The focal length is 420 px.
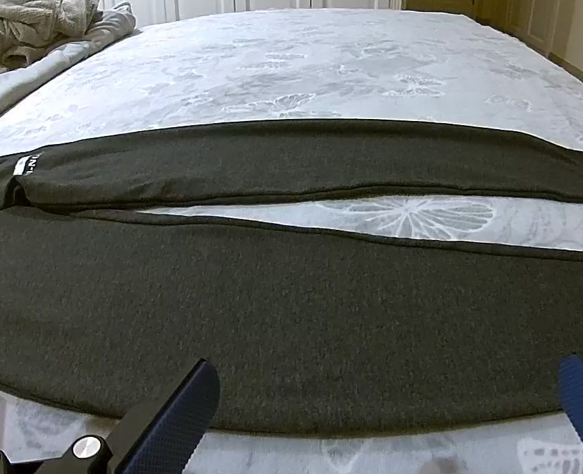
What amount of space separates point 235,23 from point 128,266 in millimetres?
1158

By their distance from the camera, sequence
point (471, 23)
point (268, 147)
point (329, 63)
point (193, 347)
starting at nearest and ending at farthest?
point (193, 347) < point (268, 147) < point (329, 63) < point (471, 23)

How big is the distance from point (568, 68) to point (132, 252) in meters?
2.935

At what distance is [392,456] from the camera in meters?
0.170

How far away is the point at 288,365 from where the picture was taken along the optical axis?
21.7cm

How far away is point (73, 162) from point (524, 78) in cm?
72.9

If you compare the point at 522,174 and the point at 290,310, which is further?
the point at 522,174

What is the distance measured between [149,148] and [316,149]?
18.9 cm

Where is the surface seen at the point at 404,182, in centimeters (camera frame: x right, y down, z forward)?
(9.6, -4.7, 34.5)

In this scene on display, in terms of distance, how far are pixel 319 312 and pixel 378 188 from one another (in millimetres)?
143

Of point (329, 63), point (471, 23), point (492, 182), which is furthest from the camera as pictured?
point (471, 23)

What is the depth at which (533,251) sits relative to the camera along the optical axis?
26.4 centimetres

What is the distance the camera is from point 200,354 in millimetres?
228

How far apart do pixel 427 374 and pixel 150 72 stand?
816mm

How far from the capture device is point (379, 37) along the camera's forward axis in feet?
2.908

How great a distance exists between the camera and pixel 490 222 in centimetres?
30.1

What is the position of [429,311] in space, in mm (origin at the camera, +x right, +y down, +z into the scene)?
(81, 45, 235)

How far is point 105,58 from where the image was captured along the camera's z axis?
3.369 ft

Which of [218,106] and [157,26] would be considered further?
[157,26]

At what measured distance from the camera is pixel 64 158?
46.5 cm

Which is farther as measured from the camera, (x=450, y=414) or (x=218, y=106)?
(x=218, y=106)

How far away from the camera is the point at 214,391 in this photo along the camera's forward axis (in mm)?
112

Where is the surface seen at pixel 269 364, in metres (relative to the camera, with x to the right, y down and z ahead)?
(-0.013, 0.068, 0.219)
